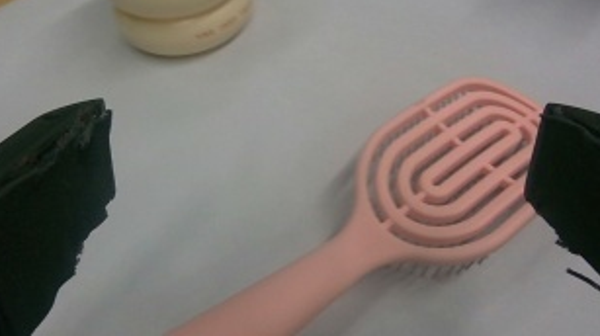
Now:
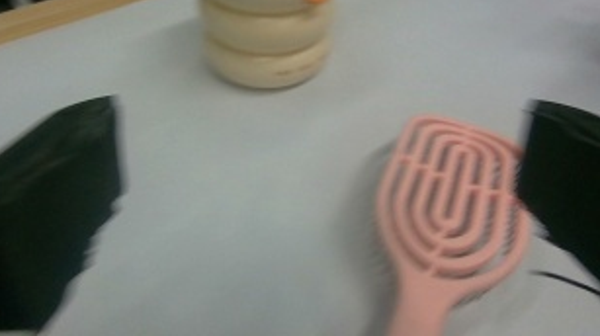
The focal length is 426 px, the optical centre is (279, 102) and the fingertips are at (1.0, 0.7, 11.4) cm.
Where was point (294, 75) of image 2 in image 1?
[218, 34]
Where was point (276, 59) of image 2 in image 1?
[195, 21]
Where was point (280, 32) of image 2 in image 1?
out of view
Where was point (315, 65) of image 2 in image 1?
[239, 19]
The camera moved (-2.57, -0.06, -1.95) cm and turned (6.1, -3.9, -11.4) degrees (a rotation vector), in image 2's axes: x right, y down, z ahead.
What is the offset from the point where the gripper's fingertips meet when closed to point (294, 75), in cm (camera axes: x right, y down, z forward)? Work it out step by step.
Same point in image 1: (218, 34)
Lens distortion: small
Without the rotation = (218, 34) rotated by (-6.1, 3.9, 11.4) degrees = (258, 72)
Parallax in x = 258 - 294 = -36 px
Pixels from centre = 258 - 279 = -21 px
Depth = (focal length * move right - pixels from centre * move ahead) / parallax = (426 * (-2.57) - (-21) * (-1.95)) / (-36) = (-1094.82 - 40.95) / (-36) = -1135.77 / (-36) = 31.5 cm
Right of the camera = (x - centre x) * depth / focal length = (294 - 279) * 31.5 / 426 = 1.1 cm
Down from the camera = (y - centre y) * depth / focal length = (75 - 102) * 31.5 / 426 = -2.0 cm
Offset = (right, down, depth) - fingertips = (1.1, -2.0, 31.5) - (1.0, 0.7, 11.4) = (0.1, -2.7, 20.1) cm
Between the fingers? no
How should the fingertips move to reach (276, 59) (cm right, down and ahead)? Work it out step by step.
Same point in image 1: (195, 21)
Lens distortion: small
Without the rotation = (195, 21) rotated by (-6.1, 3.9, 11.4) degrees = (238, 56)
Parallax in x = 238 - 276 = -38 px
Pixels from centre = 238 - 279 = -41 px
Depth = (focal length * move right - pixels from centre * move ahead) / parallax = (426 * (-2.57) - (-41) * (-1.95)) / (-38) = (-1094.82 - 79.95) / (-38) = -1174.77 / (-38) = 30.9 cm
Right of the camera = (x - centre x) * depth / focal length = (276 - 279) * 30.9 / 426 = -0.2 cm
Down from the camera = (y - centre y) * depth / focal length = (59 - 102) * 30.9 / 426 = -3.1 cm
Offset = (right, down, depth) - fingertips = (-0.2, -3.1, 30.9) - (1.0, 0.7, 11.4) = (-1.2, -3.8, 19.5) cm
Between the fingers? no
